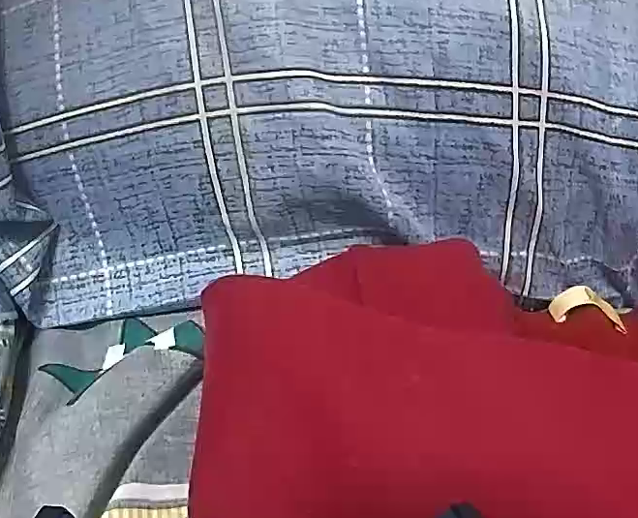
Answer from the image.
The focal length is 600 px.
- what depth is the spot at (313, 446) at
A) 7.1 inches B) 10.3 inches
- A
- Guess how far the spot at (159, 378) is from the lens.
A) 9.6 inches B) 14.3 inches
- A
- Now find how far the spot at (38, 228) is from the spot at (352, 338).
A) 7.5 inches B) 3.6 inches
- A
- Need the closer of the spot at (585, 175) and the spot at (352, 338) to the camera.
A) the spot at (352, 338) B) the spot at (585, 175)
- A
